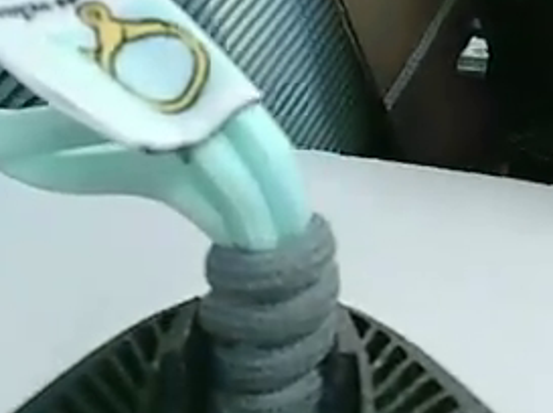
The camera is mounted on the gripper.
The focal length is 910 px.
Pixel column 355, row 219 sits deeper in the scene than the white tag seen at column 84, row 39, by 43.8 cm.
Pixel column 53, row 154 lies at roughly 12.0 cm from the camera.
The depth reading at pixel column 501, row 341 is 46.6 cm.
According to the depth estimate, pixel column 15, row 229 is 61.7 cm from the camera.
